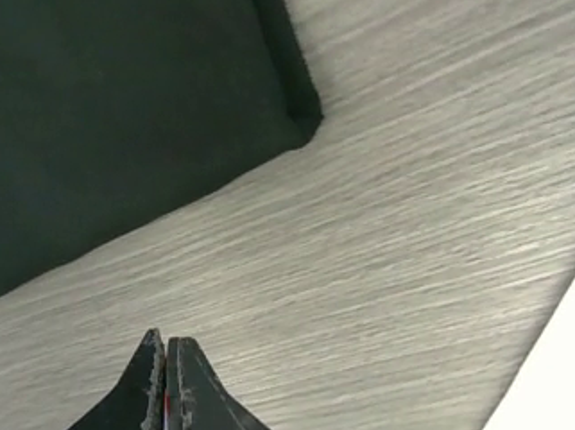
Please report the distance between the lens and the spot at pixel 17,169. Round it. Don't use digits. thirty-two centimetres
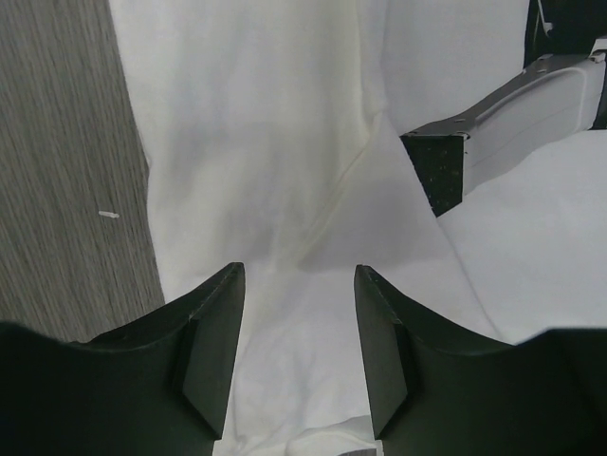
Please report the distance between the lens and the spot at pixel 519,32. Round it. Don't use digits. fifteen centimetres
